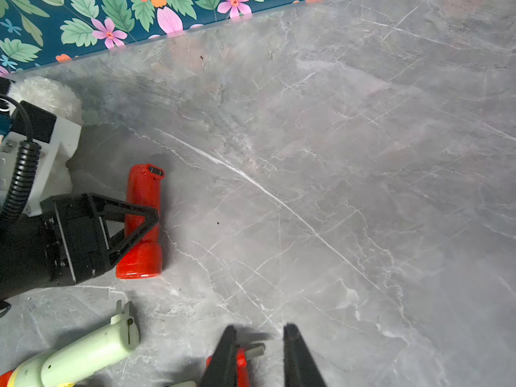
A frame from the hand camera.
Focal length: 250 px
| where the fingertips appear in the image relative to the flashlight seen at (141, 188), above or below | below |
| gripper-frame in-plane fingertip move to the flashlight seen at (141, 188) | left: 13.2 cm, down: 3.4 cm |
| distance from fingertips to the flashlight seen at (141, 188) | 24.2 cm |
